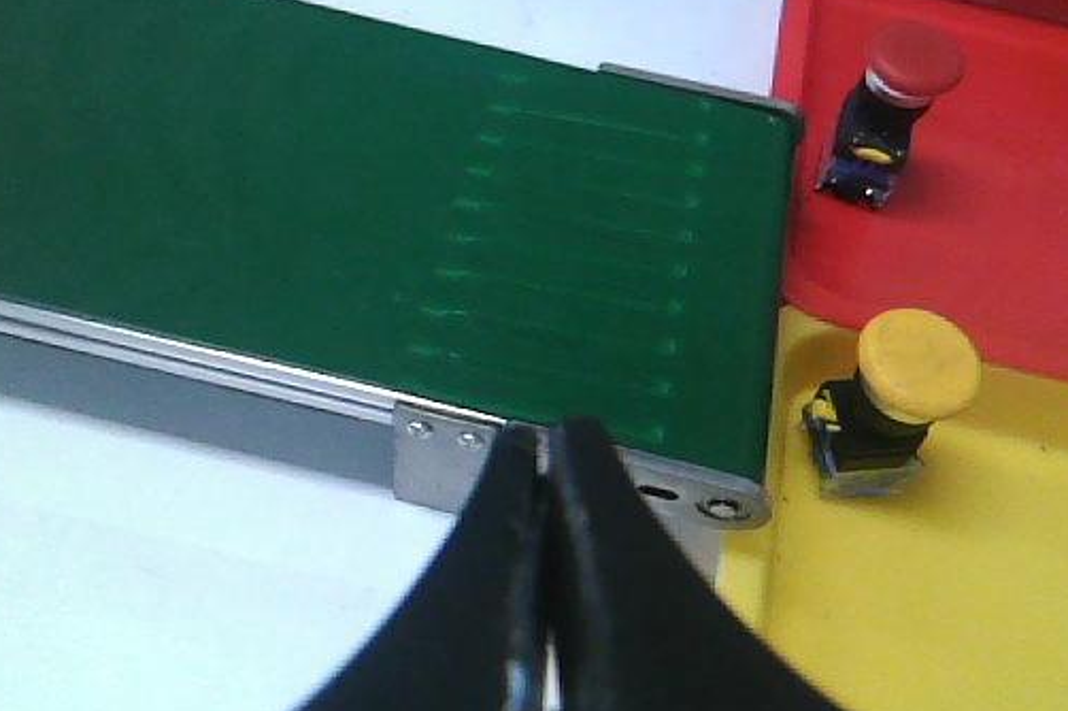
**Question:** Does the yellow button located at (x=915, y=360) measure wider than 6 cm across? Write 1 for yes and 0 for no.
**Answer:** 0

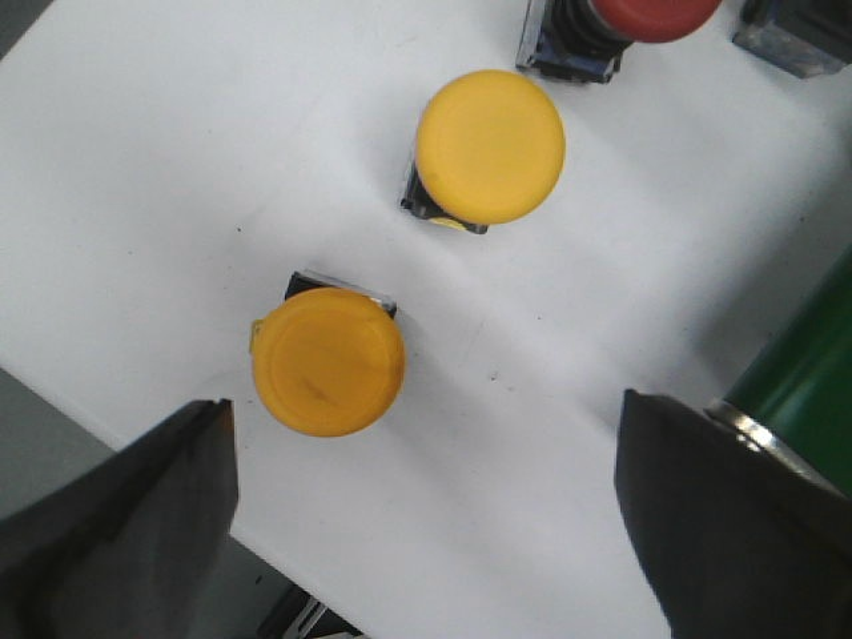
**Question:** Does the round yellow button located at (x=329, y=352) measure wider than 1.7 cm across? Write 1 for yes and 0 for no.
**Answer:** 1

